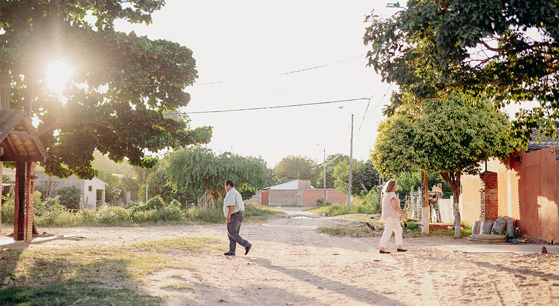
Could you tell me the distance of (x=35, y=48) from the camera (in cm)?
1007

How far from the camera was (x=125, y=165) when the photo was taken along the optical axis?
77812mm

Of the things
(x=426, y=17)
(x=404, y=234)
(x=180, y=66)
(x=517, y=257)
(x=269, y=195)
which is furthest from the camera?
(x=269, y=195)

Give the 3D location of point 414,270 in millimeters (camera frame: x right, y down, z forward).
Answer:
(2515, 2190, 8078)

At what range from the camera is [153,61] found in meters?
11.5

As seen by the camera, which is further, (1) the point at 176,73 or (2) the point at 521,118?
(1) the point at 176,73

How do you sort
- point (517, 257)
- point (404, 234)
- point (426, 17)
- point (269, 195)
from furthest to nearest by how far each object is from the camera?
point (269, 195) > point (404, 234) > point (517, 257) > point (426, 17)

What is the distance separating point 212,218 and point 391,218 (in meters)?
15.9

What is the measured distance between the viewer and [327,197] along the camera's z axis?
59.9 metres

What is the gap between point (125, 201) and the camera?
47562mm

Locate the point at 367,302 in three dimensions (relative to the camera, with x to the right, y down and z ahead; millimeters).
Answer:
(1200, 2048, 5926)

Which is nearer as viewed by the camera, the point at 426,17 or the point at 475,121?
the point at 426,17

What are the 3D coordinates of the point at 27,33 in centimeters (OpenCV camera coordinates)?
(-586, -280, 1011)

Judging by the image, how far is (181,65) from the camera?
1208 centimetres

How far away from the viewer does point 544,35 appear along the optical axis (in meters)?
6.88

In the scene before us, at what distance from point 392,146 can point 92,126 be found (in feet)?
30.6

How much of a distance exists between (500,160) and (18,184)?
50.2 feet

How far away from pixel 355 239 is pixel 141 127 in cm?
798

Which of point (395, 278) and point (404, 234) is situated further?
point (404, 234)

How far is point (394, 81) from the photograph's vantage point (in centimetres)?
718

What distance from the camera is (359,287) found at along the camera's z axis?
688 cm

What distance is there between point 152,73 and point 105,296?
24.9ft

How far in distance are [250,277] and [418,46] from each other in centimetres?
506
